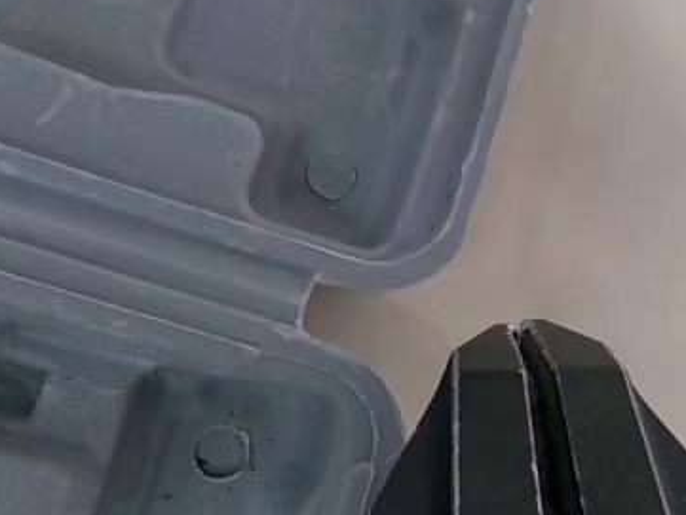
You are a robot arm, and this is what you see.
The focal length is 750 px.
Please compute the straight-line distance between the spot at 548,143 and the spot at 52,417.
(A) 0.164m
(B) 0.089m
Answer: B
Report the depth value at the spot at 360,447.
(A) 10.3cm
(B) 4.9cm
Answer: A
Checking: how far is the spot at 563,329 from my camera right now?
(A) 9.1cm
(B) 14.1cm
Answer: A
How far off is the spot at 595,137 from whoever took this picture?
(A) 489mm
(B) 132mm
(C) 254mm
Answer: B
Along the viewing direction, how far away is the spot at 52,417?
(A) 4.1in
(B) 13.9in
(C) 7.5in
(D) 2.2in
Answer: A
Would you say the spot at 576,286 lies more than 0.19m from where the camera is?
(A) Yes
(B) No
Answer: B
